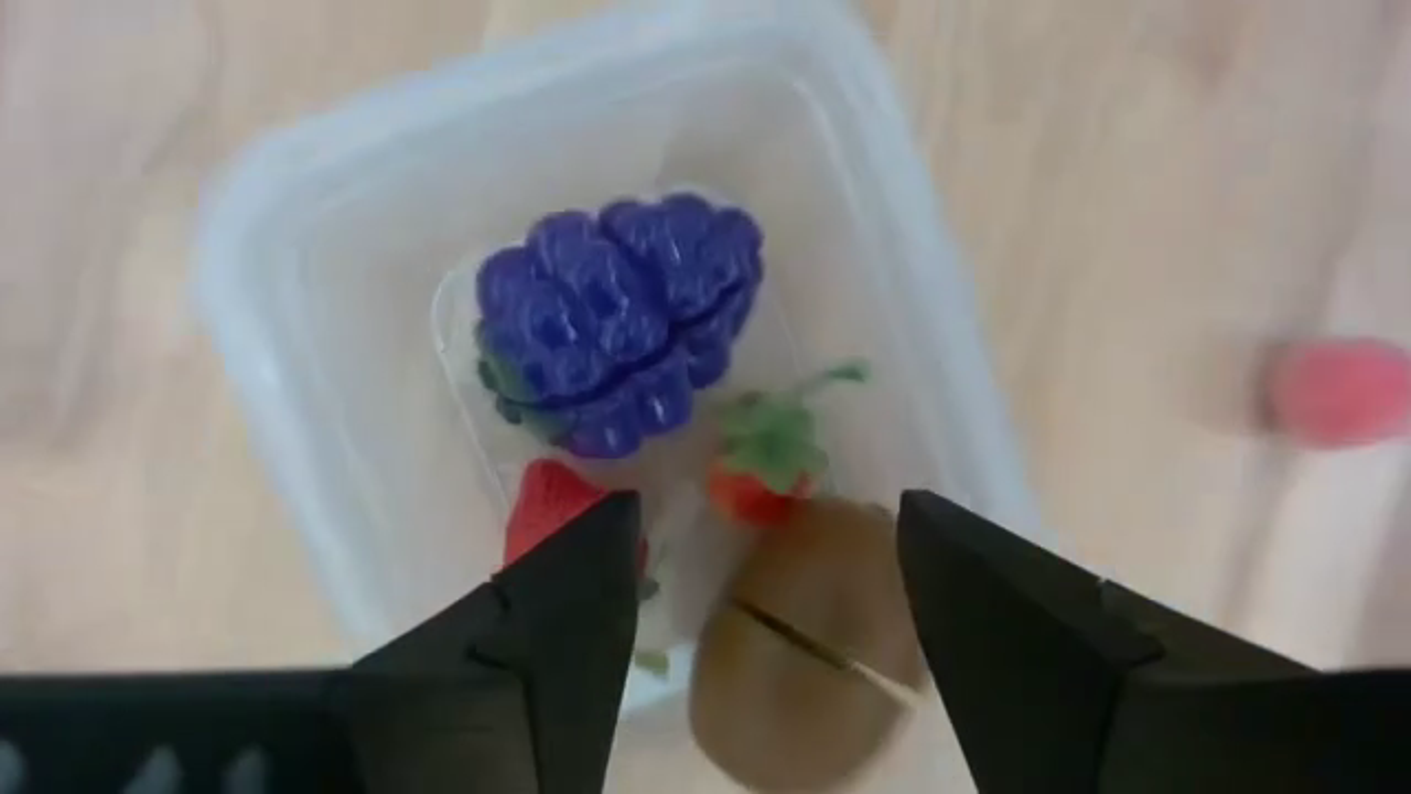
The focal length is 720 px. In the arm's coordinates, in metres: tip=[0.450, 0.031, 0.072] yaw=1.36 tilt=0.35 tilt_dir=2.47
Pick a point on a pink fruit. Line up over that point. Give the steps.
Pink fruit: at (1339, 378)
Spot straight below the gripper: (720, 480)
Offset right in the picture ≈ 0.161 m
Offset up in the picture ≈ 0.022 m
Picture right, in the arm's axes = (cos(yaw), sin(yaw)) = (cos(1.36), sin(1.36)) = (0.209, 0.978)
Picture up, in the arm's axes = (-sin(yaw), cos(yaw)) = (-0.978, 0.209)
Move = offset right × picture right + offset up × picture up = 0.161 × (0.209, 0.978) + 0.022 × (-0.978, 0.209) = (0.012, 0.162) m
New position = tip + move = (0.450, 0.031) + (0.012, 0.162) = (0.462, 0.193) m
Length of the move = √(0.012² + 0.162²) = 0.162 m
Lined up before moving (within 0.02 m)? 0.162 ≥ 0.02, so no
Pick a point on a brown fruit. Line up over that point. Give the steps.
Brown fruit: at (796, 717)
Spot straight below the gripper: (720, 480)
Offset right in the picture ≈ 0.010 m
Offset up in the picture ≈ -0.043 m
Picture right, in the arm's axes = (cos(yaw), sin(yaw)) = (cos(1.36), sin(1.36)) = (0.209, 0.978)
Picture up, in the arm's axes = (-sin(yaw), cos(yaw)) = (-0.978, 0.209)
Move = offset right × picture right + offset up × picture up = 0.010 × (0.209, 0.978) + (-0.043) × (-0.978, 0.209) = (0.044, 0.001) m
New position = tip + move = (0.450, 0.031) + (0.044, 0.001) = (0.494, 0.032) m
Length of the move = √(0.044² + 0.001²) = 0.044 m
Lined up before moving (within 0.02 m)? 0.044 ≥ 0.02, so no
